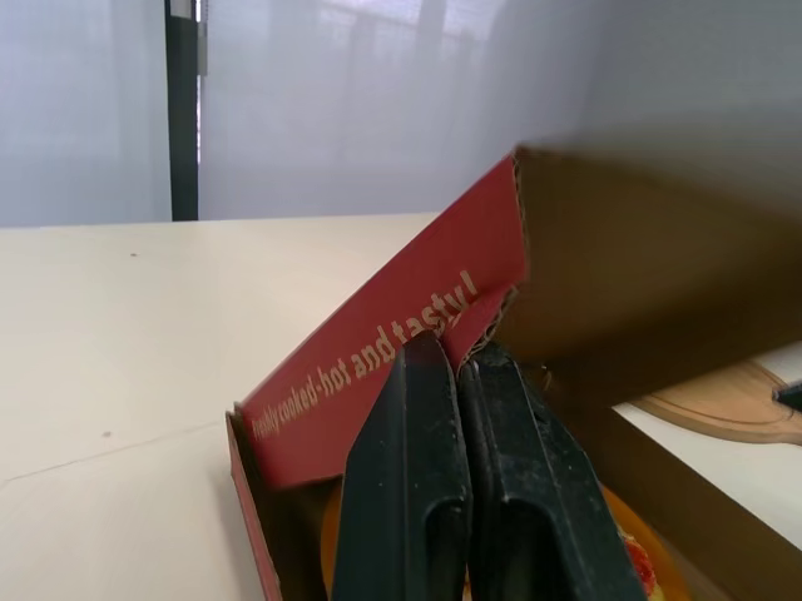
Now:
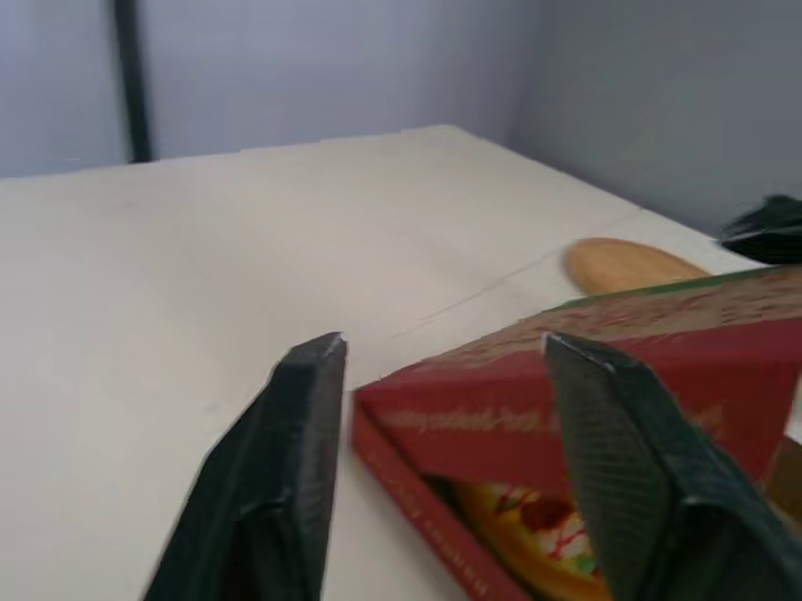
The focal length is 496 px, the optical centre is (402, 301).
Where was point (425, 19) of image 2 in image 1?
[451, 113]
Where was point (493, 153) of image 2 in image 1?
hidden
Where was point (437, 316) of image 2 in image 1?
hidden
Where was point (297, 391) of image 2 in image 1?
on the gripper
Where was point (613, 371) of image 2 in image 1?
on the gripper
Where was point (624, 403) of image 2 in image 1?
on the gripper
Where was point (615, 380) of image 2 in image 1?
on the gripper
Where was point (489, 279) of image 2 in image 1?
hidden
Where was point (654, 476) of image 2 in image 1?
on the gripper
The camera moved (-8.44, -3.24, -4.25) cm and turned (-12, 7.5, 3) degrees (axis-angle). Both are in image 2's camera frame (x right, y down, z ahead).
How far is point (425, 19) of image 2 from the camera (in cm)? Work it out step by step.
Same point in image 1: (451, 113)
Lens distortion: small
Without the rotation = (451, 113) rotated by (12, -7.5, -3) degrees = (374, -18)
Disparity in x = 374 - 425 = -51 px
Pixels from centre = 374 - 402 = -28 px
Depth = (focal length * move right - pixels from centre * move ahead) / disparity = (496 * (-8.44) - (-28) * (-4.25)) / (-51) = (-4186.24 - 119) / (-51) = -4305.24 / (-51) = 84.4 cm
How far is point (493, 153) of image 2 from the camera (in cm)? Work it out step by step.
Same point in image 1: hidden, so can't triangulate
Depth ~ 82.7 cm
